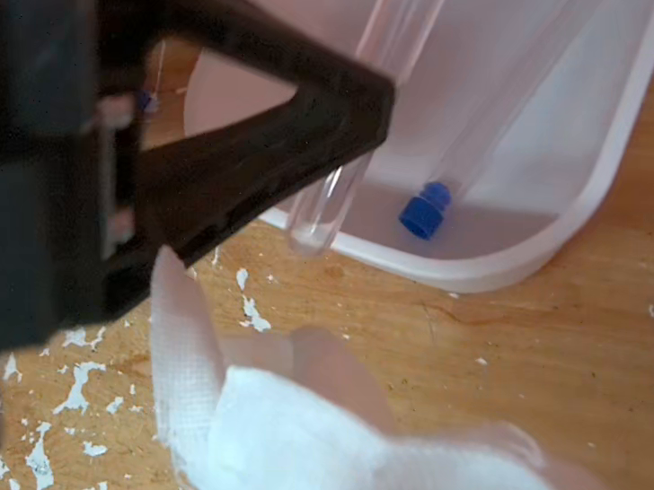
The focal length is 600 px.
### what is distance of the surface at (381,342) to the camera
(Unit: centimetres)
26.4cm

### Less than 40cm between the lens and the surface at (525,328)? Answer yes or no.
yes

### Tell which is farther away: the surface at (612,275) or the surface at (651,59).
the surface at (612,275)

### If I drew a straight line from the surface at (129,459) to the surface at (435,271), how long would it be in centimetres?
17.7cm

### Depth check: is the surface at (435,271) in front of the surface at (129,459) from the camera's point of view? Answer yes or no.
yes

